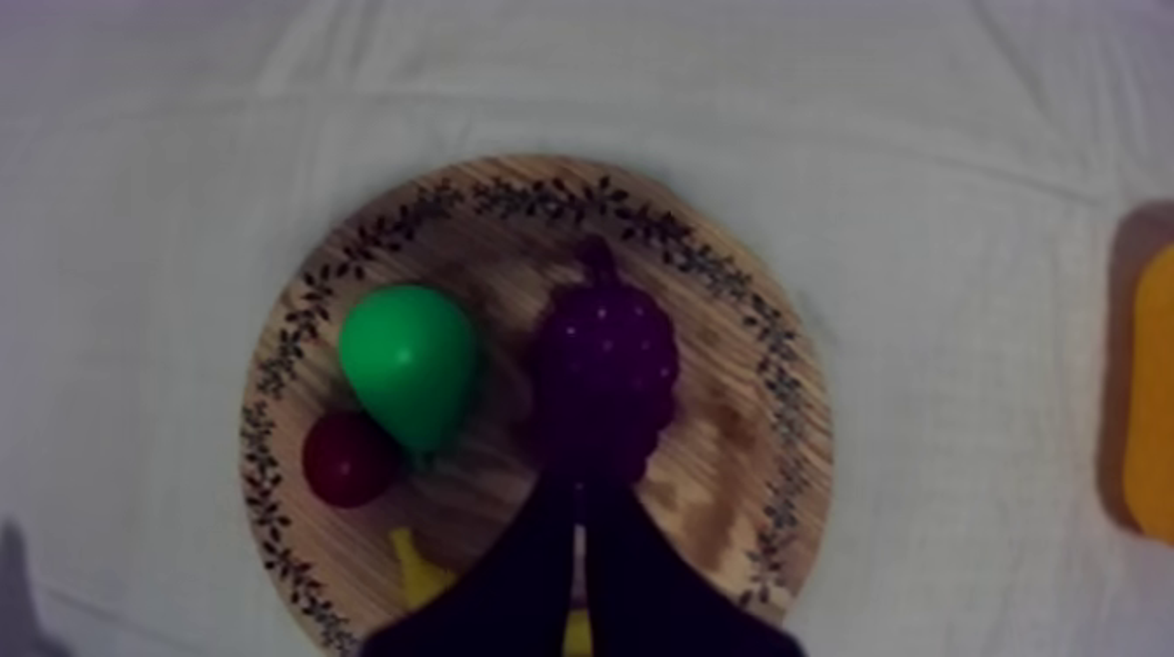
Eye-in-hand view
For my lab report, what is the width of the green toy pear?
The green toy pear measures 6.9 cm across.

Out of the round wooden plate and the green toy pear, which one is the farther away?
Of the pair the round wooden plate and the green toy pear, the one farther out is the round wooden plate.

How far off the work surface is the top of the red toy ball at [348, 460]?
The top of the red toy ball at [348, 460] is 4.2 cm above the work surface.

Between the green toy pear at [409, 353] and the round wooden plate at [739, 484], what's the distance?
The vector from the green toy pear at [409, 353] to the round wooden plate at [739, 484] has a length of 16.9 cm.

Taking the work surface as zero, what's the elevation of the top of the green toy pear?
Measured up from the work surface, the highest point of the green toy pear is at 5.5 cm.

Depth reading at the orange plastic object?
From the lens, the orange plastic object is about 29.9 cm away.

